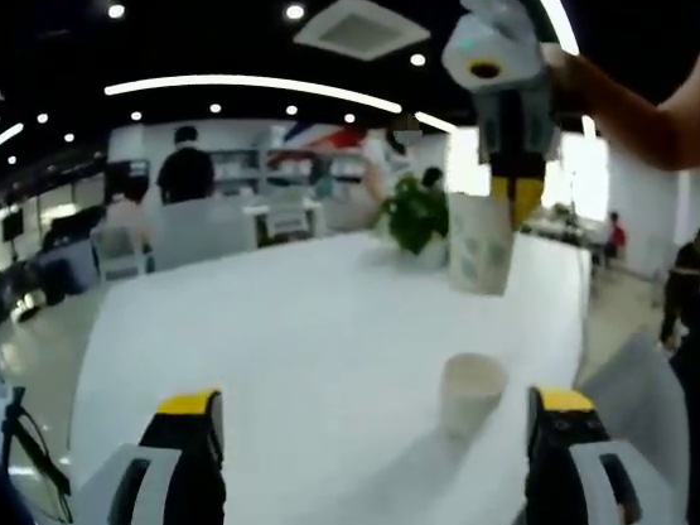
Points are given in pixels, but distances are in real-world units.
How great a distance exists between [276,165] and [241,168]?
29.62 inches

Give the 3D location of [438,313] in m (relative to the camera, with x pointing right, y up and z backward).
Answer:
(0.204, -0.117, -0.591)

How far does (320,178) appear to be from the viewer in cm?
565.6

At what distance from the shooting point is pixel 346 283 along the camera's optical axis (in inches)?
30.91

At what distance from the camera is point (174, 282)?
2.596 ft

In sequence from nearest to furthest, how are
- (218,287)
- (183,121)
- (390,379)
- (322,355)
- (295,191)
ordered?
1. (390,379)
2. (322,355)
3. (218,287)
4. (295,191)
5. (183,121)

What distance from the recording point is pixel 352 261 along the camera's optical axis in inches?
38.78

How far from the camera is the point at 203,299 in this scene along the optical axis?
2.161ft

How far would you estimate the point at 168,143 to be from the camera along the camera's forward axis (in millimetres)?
3733

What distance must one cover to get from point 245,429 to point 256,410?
38mm

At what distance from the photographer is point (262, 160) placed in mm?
4927

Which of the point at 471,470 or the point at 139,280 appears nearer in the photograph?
the point at 471,470

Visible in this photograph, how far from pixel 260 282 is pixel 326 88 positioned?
3.871 m

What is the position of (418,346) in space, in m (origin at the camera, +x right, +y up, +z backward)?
(0.125, -0.154, -0.468)

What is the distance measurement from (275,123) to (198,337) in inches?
217.81

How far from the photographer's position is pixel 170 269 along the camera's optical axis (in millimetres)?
938

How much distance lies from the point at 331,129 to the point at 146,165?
4.357 metres

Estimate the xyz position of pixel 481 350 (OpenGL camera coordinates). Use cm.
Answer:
(24.6, -16.3, -44.2)

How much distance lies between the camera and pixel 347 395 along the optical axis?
353 mm

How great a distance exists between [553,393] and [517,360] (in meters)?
0.409

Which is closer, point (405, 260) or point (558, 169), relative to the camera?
point (405, 260)

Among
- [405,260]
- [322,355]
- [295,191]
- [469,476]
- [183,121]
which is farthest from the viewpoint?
[183,121]

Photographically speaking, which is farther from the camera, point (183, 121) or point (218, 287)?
point (183, 121)
